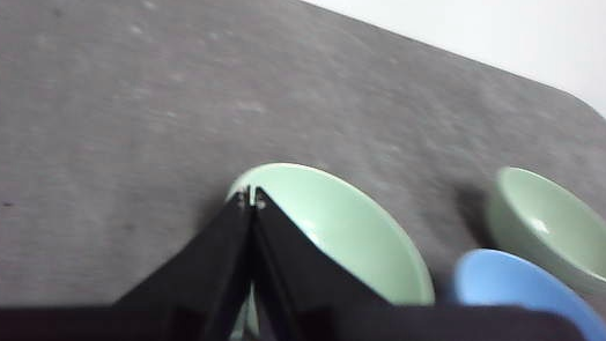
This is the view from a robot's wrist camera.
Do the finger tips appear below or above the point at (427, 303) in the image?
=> The finger tips appear above the point at (427, 303) in the image.
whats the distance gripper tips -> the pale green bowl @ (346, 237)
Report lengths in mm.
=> Around 263 mm to the pale green bowl @ (346, 237).
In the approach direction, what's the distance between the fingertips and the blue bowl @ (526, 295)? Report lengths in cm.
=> About 20.8 cm along the axis.
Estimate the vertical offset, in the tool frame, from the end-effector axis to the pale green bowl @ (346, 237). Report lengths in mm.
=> For the arm to point straight at the pale green bowl @ (346, 237), its up/down shift in the gripper's frame is 153 mm down.
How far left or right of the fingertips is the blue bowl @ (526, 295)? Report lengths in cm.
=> Best guess: 21.0 cm to the right.
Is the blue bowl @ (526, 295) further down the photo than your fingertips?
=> Yes.
